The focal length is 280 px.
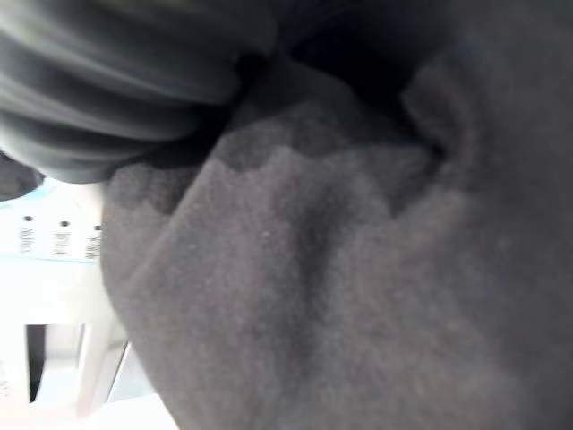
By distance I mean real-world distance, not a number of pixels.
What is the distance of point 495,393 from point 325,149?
7.7 centimetres

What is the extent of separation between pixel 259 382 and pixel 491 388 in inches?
2.44

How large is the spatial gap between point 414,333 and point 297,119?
2.74 inches

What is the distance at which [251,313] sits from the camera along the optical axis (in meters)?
0.08

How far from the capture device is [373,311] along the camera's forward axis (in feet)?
0.28

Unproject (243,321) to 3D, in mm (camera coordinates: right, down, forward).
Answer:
(-8, 26, 77)

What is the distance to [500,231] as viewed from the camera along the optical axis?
0.08 metres

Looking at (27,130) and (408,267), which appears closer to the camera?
(27,130)

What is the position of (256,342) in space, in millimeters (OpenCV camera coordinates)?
(-5, 32, 78)

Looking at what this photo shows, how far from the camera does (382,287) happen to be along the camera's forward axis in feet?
0.29

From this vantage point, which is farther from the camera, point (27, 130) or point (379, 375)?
point (379, 375)

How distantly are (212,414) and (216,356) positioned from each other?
15 mm

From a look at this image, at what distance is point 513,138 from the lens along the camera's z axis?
0.223 ft

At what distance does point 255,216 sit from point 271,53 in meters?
0.04

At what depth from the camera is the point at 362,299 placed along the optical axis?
0.09m

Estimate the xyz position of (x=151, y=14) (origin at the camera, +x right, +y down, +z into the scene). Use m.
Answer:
(-0.019, -0.033, 0.044)

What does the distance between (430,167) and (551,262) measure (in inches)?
1.79

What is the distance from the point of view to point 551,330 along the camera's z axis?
0.229 feet

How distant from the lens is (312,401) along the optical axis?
0.269ft

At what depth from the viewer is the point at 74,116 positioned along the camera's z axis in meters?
0.06
